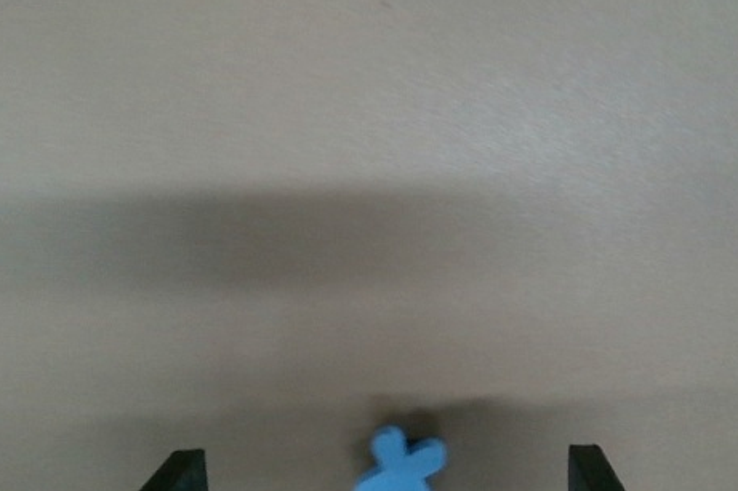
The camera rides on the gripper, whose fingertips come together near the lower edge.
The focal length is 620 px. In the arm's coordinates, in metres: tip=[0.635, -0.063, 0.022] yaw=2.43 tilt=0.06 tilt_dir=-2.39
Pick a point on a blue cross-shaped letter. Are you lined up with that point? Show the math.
Blue cross-shaped letter: at (397, 474)
Where the gripper would land: (391, 437)
Gap right in the image ~ 0.001 m
Gap up in the image ~ -0.012 m
Image right, in the arm's axes = (cos(yaw), sin(yaw)) = (cos(2.43), sin(2.43)) = (-0.757, 0.653)
Image up, in the arm's axes = (-sin(yaw), cos(yaw)) = (-0.653, -0.757)
Move = gap right * image right + gap up * image up = 0.001 * (-0.757, 0.653) + (-0.012) * (-0.653, -0.757) = (0.007, 0.010) m
New position = tip + move = (0.635, -0.063) + (0.007, 0.010) = (0.642, -0.053) m
Length of the move = sqrt(0.007**2 + 0.010**2) = 0.012 m
Lined up (within 0.02 m)? 0.012 < 0.02, so yes
